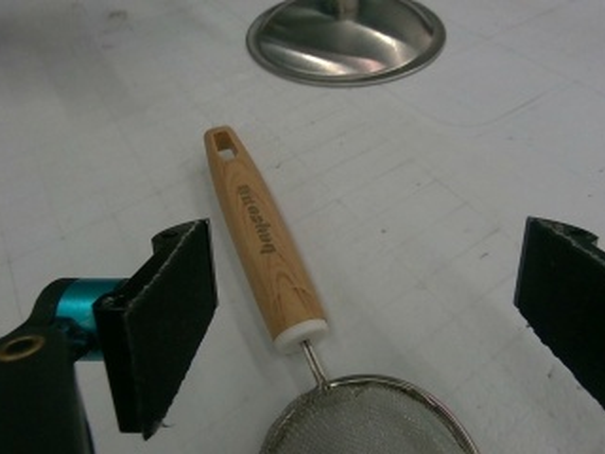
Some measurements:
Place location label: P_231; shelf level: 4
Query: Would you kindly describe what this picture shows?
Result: A mesh strainer with a wooden handle lies on a pale surface between two black gripper jaws, with a round, shiny metal object behind it.
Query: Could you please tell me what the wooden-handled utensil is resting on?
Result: The wooden-handled utensil is resting on a white surface with faint lines and marks.
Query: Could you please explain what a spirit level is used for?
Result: A spirit level is used to check whether a surface is perfectly horizontal or vertical.
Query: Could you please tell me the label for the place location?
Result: P_231
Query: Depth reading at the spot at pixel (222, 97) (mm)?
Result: 267 millimeters
